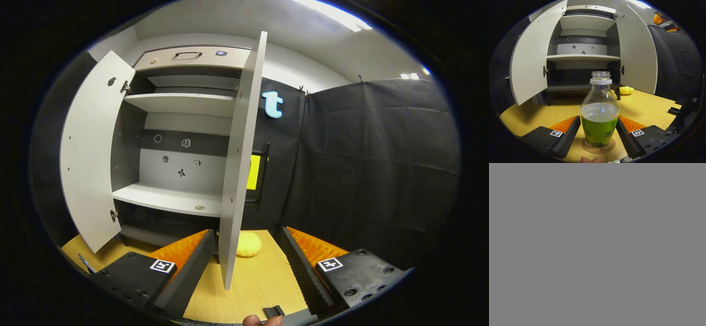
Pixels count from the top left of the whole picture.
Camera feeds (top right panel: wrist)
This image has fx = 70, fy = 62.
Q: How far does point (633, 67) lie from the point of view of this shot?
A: 347 millimeters
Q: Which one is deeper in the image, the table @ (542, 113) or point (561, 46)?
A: point (561, 46)
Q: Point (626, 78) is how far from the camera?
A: 408 millimeters
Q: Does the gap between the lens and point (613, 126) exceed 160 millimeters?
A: no
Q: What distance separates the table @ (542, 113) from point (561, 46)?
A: 647 millimeters
